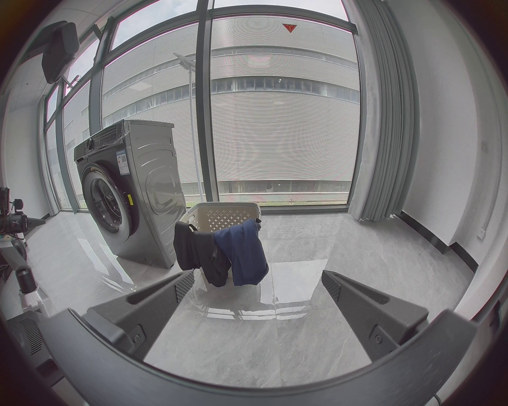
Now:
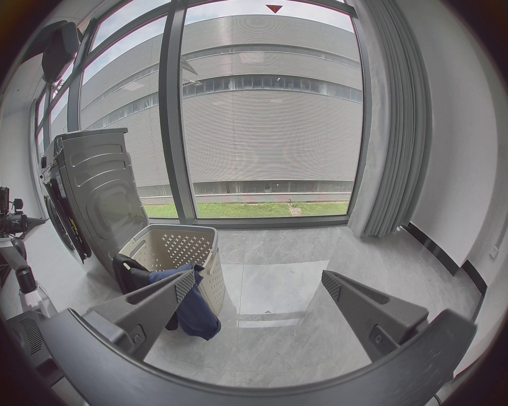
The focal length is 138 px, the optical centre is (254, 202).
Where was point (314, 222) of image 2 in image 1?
[320, 209]
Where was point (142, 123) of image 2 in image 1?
[174, 122]
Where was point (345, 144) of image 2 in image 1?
[344, 143]
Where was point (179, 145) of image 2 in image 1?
[210, 142]
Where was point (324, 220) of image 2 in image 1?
[328, 208]
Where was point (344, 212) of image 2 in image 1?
[345, 202]
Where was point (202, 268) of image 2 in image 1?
[259, 221]
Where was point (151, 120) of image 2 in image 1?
[184, 119]
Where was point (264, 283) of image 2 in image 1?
[286, 251]
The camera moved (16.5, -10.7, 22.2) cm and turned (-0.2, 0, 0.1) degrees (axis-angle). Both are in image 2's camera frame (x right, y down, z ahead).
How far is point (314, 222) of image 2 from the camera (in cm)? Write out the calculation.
Same point in image 1: (320, 209)
Lens distortion: small
Without the rotation = (320, 209) rotated by (0.2, 0, -0.1) degrees = (320, 208)
Shift in y = 208 − 222 = -14 px
Pixels from centre = 208 − 202 = 6 px
Depth = (focal length × move down − pixels from centre × move ahead) ÷ shift = (138 × (-10.7) − 6 × 22.2) ÷ (-14) = (-1476.6 − 133.2) ÷ (-14) = -1609.8 ÷ (-14) = 115.0 cm
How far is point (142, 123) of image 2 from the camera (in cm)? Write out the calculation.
Same point in image 1: (174, 122)
Lens distortion: too large to triangulate
Depth ≈ 81.9 cm
